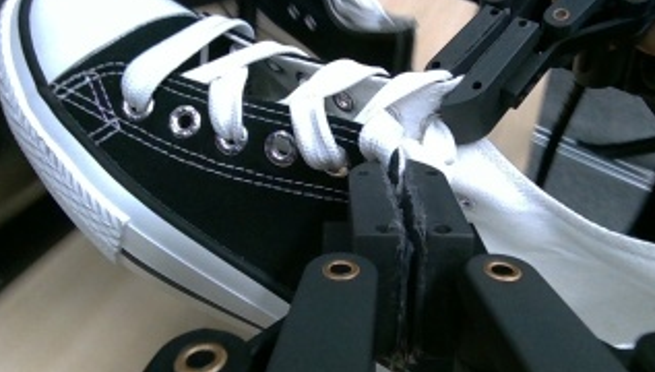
point-to-point distance the surface at (102, 201)–the surface at (89, 360) (centimetres) = 14.9
point-to-point distance the surface at (236, 249)–the surface at (426, 127) (centimetres) = 6.4
point-to-point distance the surface at (426, 232)–the surface at (112, 342) (centimetres) = 21.0
deeper of the surface at (604, 182) and the surface at (426, 232) = surface at (604, 182)
viewer distance to the surface at (236, 249) (centimetres) = 11.6
camera-to-surface at (426, 127) distance (centimetres) = 13.2
